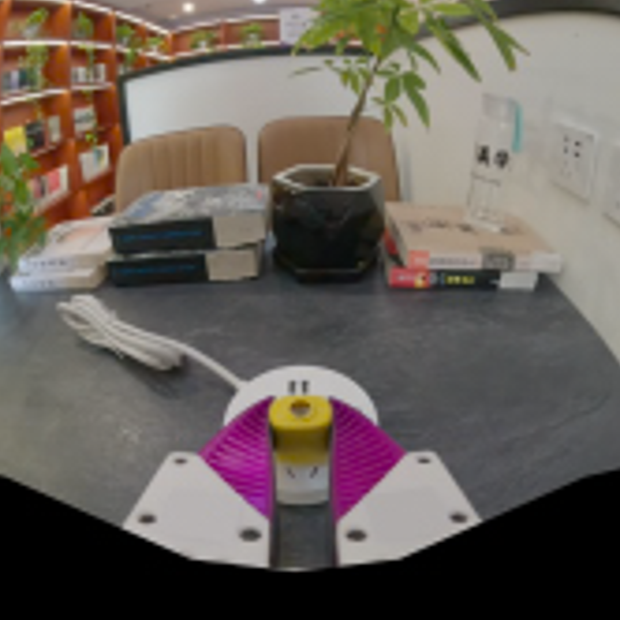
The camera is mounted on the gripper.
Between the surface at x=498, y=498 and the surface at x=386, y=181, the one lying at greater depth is the surface at x=386, y=181.
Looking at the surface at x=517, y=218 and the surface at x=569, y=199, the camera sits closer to the surface at x=569, y=199.
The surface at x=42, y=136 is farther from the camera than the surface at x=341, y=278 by 109.6 cm.
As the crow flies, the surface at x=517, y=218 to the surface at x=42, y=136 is 272.4 cm.
